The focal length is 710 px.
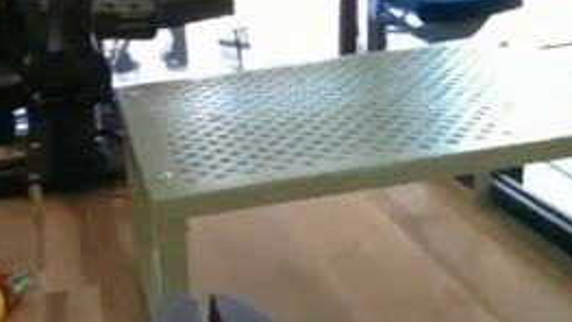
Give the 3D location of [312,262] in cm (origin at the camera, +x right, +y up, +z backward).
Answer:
(1.9, -8.4, -59.3)

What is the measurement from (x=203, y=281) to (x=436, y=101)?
0.22 metres

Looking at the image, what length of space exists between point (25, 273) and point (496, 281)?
379 millimetres

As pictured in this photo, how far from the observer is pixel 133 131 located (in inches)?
17.73

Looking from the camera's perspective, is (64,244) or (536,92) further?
(64,244)

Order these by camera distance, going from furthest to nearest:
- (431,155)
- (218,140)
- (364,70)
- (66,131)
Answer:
(66,131), (364,70), (218,140), (431,155)

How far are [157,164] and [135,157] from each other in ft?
0.07

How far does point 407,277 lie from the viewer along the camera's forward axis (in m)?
0.57

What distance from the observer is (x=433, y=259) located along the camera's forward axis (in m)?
0.59

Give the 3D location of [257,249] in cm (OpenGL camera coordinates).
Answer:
(-2.7, -7.6, -61.3)

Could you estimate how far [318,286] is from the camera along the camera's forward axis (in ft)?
1.82

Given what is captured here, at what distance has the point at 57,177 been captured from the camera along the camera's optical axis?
2.431 ft

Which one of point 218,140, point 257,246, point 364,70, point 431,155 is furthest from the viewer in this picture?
point 257,246

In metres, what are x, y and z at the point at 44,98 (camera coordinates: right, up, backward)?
(-0.255, 0.066, -0.716)

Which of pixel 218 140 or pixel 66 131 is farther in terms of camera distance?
pixel 66 131

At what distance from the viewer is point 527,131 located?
42.4cm

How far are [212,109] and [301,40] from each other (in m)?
3.44

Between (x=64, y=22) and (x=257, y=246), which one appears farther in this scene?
(x=257, y=246)

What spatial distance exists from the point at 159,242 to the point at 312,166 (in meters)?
0.09

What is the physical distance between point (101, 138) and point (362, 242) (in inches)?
12.37

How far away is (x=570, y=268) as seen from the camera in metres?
0.58

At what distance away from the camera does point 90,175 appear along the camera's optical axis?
752mm

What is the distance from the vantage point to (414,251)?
0.61 metres
